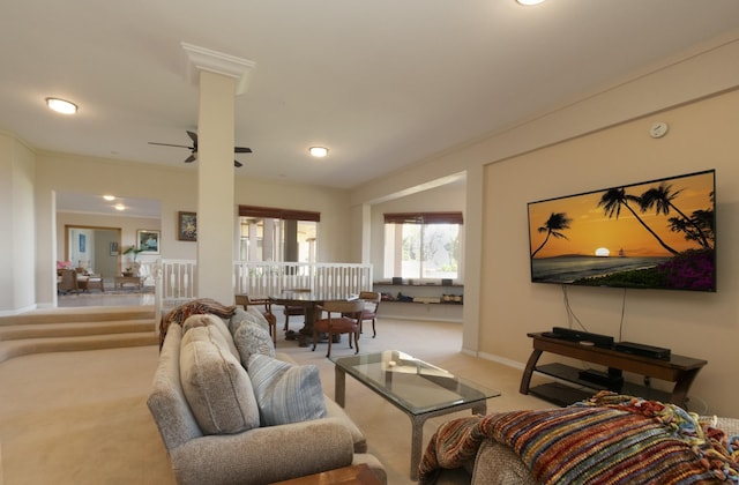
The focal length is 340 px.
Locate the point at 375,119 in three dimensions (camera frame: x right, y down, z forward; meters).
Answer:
(0.07, -1.43, 3.98)

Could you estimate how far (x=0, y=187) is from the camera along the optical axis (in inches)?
178

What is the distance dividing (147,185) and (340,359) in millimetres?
5226

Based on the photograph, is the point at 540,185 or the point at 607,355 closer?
the point at 607,355

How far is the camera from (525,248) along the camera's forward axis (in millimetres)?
3859

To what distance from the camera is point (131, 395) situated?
298 cm

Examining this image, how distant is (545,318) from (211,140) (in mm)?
3642

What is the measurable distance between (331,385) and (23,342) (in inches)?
153

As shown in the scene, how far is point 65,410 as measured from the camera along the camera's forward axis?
105 inches

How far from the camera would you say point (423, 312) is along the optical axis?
711 cm

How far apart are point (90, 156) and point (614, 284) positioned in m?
7.36

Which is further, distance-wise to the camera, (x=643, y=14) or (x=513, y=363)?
(x=513, y=363)

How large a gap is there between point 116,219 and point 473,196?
38.4ft

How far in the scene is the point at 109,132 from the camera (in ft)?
14.7

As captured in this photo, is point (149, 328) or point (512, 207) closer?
point (512, 207)

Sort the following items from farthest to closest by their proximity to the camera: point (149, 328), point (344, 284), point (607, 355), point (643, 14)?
1. point (344, 284)
2. point (149, 328)
3. point (607, 355)
4. point (643, 14)

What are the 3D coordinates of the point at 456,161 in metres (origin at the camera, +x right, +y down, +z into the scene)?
(1.24, -1.15, 4.87)

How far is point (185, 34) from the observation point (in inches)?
97.3

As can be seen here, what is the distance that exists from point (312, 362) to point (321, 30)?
133 inches

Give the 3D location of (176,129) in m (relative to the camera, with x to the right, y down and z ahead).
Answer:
(-2.45, -1.43, 4.36)

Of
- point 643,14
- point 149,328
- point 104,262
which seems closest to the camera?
point 643,14

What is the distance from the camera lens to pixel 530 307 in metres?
3.79

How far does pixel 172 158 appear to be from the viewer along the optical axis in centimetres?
565
